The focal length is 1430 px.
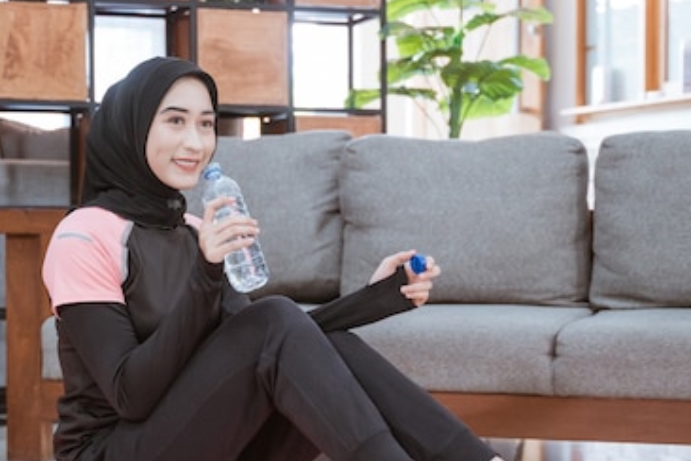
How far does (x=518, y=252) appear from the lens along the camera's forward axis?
144 inches

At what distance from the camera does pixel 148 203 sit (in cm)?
235

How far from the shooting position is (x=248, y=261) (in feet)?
7.64

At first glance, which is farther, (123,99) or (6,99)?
(6,99)

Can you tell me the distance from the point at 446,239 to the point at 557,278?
0.30 meters

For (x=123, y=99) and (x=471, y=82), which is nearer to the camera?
(x=123, y=99)

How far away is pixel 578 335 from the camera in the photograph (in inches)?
126

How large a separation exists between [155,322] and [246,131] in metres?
2.53

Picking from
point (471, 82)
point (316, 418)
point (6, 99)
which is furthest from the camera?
point (471, 82)

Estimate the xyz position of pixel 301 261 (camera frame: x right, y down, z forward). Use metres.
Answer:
(-0.12, 0.08, 3.80)

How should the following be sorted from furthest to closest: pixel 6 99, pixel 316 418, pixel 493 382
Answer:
1. pixel 6 99
2. pixel 493 382
3. pixel 316 418

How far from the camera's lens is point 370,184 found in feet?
12.5

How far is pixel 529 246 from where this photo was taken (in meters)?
3.67

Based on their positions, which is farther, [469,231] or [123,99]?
[469,231]

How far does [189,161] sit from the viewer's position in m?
2.32

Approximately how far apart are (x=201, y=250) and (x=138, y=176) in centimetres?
33

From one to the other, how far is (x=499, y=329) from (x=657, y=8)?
13.7 ft

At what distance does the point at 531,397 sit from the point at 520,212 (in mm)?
629

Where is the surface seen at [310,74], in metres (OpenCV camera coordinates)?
(-0.25, -1.11, 10.23)

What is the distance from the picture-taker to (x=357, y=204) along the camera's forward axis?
3823mm

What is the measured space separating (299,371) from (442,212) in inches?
64.9

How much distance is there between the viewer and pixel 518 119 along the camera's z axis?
26.0ft

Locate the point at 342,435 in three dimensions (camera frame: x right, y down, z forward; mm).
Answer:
(-4, 303, 2110)
